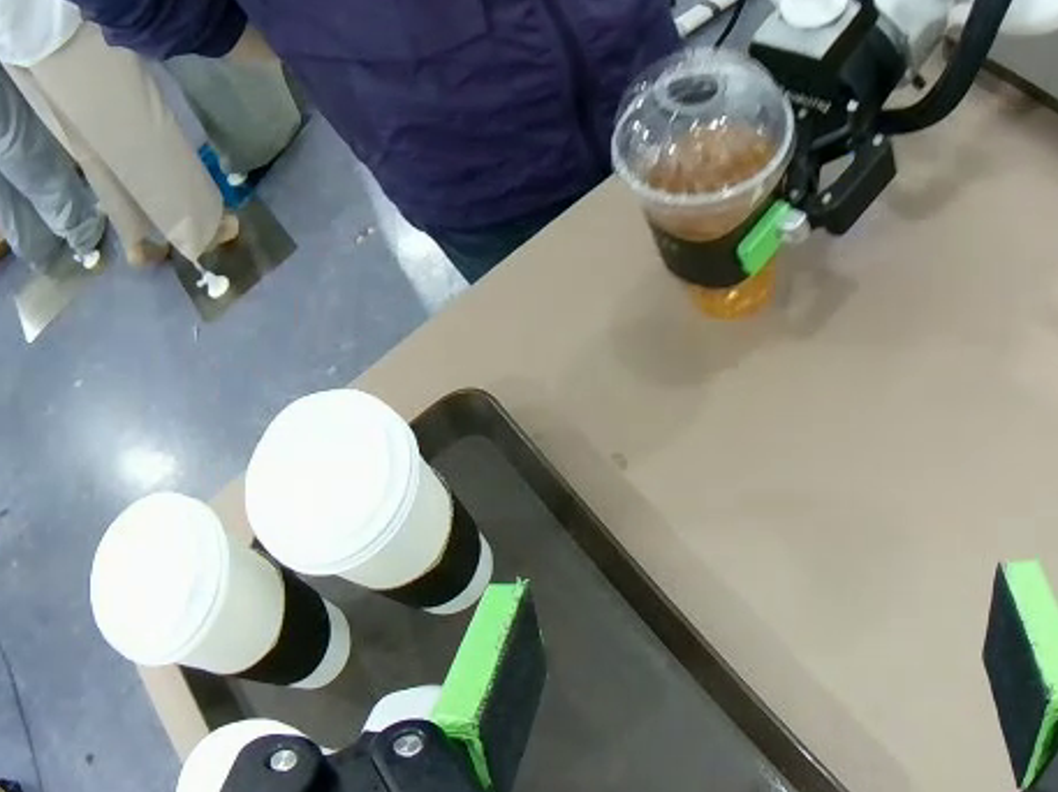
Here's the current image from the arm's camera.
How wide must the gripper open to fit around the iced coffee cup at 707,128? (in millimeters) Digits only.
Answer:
85
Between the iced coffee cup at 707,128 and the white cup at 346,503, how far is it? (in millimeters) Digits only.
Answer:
251
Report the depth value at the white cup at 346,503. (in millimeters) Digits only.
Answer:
367
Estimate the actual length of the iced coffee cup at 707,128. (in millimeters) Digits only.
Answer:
129
